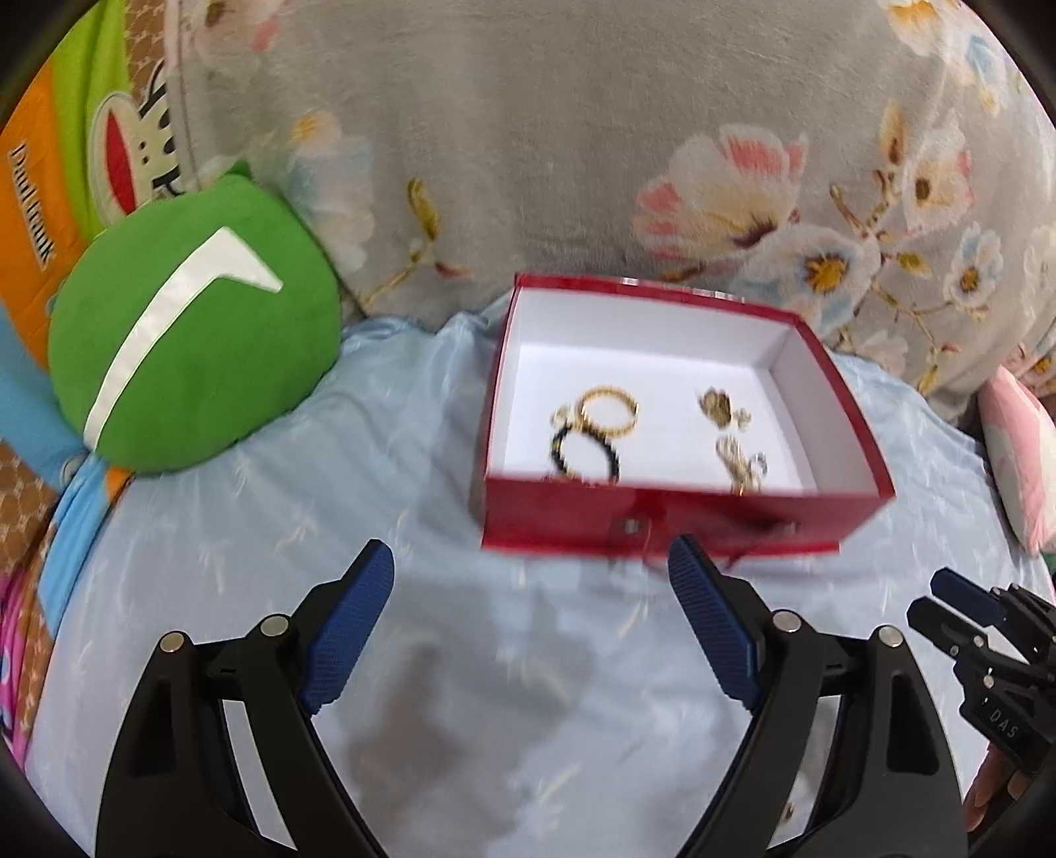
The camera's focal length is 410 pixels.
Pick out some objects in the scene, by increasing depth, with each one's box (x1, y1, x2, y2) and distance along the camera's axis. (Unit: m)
- gold earring: [698, 387, 733, 430], 0.387 m
- red and white box: [483, 275, 894, 557], 0.439 m

